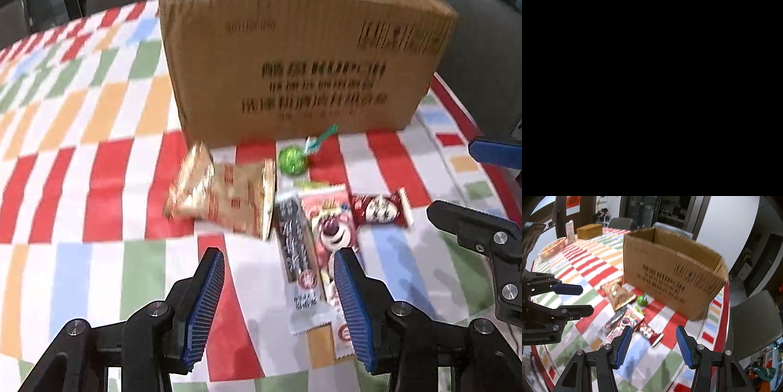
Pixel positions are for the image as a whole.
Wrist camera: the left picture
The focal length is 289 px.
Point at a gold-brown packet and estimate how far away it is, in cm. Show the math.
Pixel: (226, 196)
Opposite edges: (176, 177), (273, 202)
Size in the image = sqrt((273 - 176)**2 + (202 - 177)**2) = 100 px
True size ~ 7.8 cm
Depth = focal length * true size / size in the image = 289 * 7.8 / 100 = 22.5 cm
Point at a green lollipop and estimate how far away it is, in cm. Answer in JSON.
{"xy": [294, 159], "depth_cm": 24.1}
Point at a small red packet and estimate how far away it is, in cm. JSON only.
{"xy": [381, 210], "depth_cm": 22.0}
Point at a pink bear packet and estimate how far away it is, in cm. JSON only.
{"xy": [332, 233], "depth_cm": 20.5}
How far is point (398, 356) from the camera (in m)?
0.061
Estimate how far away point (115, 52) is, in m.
0.379
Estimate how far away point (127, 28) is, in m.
0.433
